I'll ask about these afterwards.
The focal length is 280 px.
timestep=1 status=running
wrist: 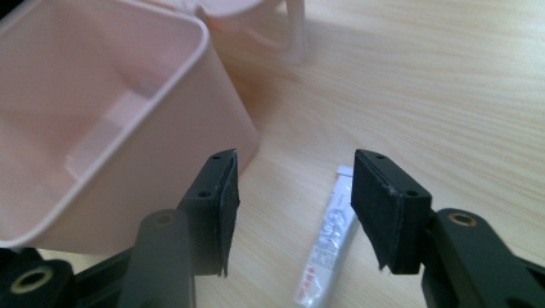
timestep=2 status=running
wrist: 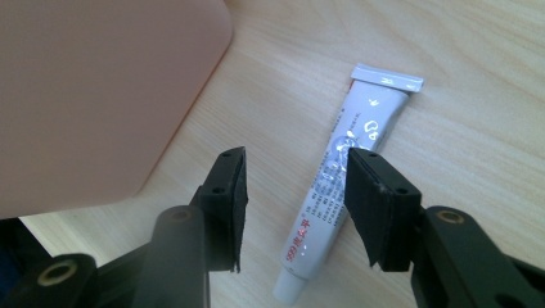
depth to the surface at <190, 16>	0.13 m
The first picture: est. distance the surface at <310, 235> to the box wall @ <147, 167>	0.13 m
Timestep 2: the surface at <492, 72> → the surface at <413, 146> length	0.05 m
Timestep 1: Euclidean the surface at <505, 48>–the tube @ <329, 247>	0.23 m
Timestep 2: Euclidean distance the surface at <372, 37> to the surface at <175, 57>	0.10 m
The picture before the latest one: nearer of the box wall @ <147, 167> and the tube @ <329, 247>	The box wall
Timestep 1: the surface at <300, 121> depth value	0.27 m
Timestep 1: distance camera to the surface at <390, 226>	0.07 m
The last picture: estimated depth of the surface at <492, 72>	0.13 m
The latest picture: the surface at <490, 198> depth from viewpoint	0.13 m
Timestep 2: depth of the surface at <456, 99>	0.13 m
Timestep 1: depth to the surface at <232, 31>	0.19 m
